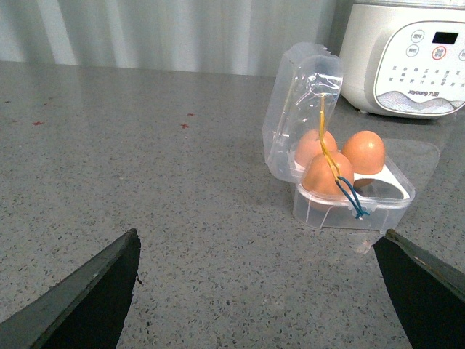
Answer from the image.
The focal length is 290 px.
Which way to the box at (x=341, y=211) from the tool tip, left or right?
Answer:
Right.
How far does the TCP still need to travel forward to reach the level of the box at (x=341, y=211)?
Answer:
11.5 centimeters.
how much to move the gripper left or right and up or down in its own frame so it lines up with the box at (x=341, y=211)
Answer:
Right by 8.2 centimeters / down by 7.3 centimeters.
